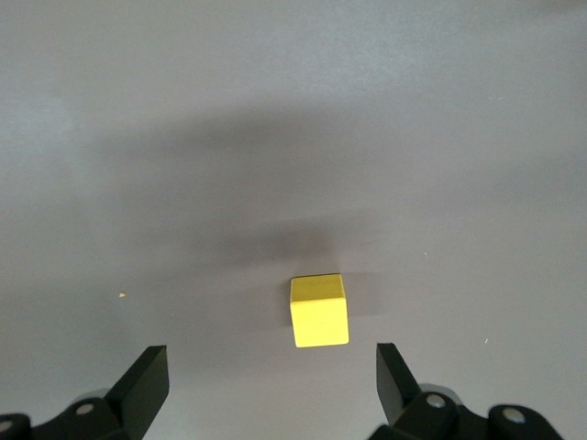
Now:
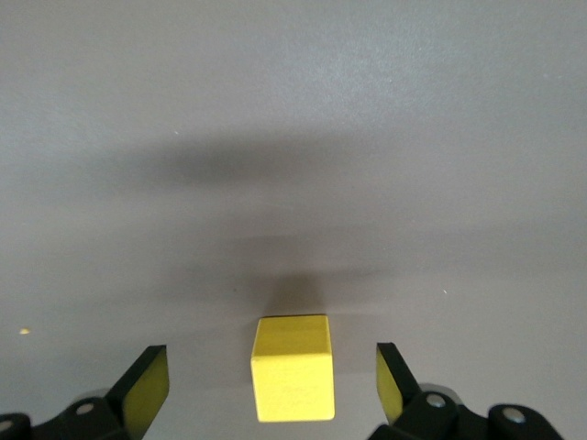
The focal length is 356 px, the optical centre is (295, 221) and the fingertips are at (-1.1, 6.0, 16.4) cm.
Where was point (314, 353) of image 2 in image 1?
[333, 298]
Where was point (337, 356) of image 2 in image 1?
[349, 299]
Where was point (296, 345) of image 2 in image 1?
[320, 293]
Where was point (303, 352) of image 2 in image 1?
[325, 297]
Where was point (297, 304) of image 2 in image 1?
[318, 267]
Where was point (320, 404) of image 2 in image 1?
[339, 333]
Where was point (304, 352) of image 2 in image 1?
[326, 297]
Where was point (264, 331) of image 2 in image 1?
[296, 286]
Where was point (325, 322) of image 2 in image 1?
[339, 278]
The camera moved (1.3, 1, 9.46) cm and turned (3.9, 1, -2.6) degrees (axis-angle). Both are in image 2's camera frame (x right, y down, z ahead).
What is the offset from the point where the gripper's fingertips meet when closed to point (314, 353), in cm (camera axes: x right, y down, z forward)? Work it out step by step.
Same point in image 1: (333, 298)
Lens distortion: small
Without the rotation = (333, 298) rotated by (-3.9, -1, 2.6) degrees = (323, 325)
Disparity in y = 325 - 353 = -28 px
Pixels from centre = 325 - 221 = 104 px
Depth = (focal length * move down - pixels from centre * move ahead) / disparity = (356 * 1 - 104 * 9.46) / (-28) = (356 - 983.84) / (-28) = -627.84 / (-28) = 22.4 cm
Right of the camera = (x - centre x) * depth / focal length = (314 - 295) * 22.4 / 356 = 1.2 cm
Down from the camera = (y - centre y) * depth / focal length = (353 - 221) * 22.4 / 356 = 8.3 cm
From the fingertips = (right, down, depth) - fingertips = (1.2, 8.3, 22.4) - (-1.1, 6.0, 16.4) = (2.3, 2.3, 6.0) cm
Between the fingers? no
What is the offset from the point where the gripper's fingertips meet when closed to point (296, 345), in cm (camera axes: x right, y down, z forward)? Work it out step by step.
Same point in image 1: (320, 293)
Lens distortion: small
Without the rotation = (320, 293) rotated by (-3.9, -1, 2.6) degrees = (310, 319)
Disparity in y = 319 - 345 = -26 px
Pixels from centre = 319 - 221 = 98 px
Depth = (focal length * move down - pixels from centre * move ahead) / disparity = (356 * 1 - 98 * 9.46) / (-26) = (356 - 927.08) / (-26) = -571.08 / (-26) = 22.0 cm
Right of the camera = (x - centre x) * depth / focal length = (296 - 295) * 22.0 / 356 = 0.1 cm
Down from the camera = (y - centre y) * depth / focal length = (345 - 221) * 22.0 / 356 = 7.7 cm
From the fingertips = (right, down, depth) - fingertips = (0.1, 7.7, 22.0) - (-1.1, 6.0, 16.4) = (1.2, 1.7, 5.6) cm
Between the fingers? no
